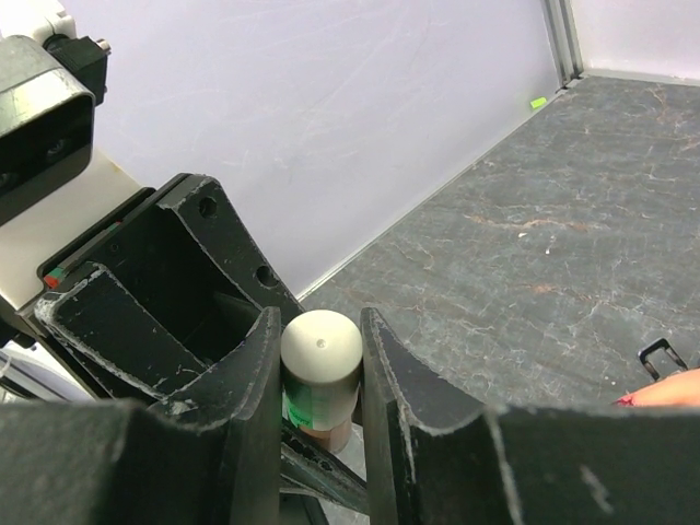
<question>Say the depth of pixel <240, 303>. I need it in centimetres. A rough figure will do. Leave out the unit.</question>
<answer>17</answer>
<question>What distance separates pixel <78, 93> from the camera? I need it in centimetres. A rough figure will do. Leave out the unit.</question>
<answer>12</answer>
<question>Pixel <269, 38> vs pixel <140, 387>: is the first one farther from the camera?</question>
<answer>yes</answer>
<question>camera to pixel <184, 360> longer than camera to pixel <625, 104>?</question>
<answer>no</answer>
<question>what depth is pixel <103, 282> at
I need it in centimetres. A rough figure will do. Leave out the unit.</question>
<answer>13</answer>
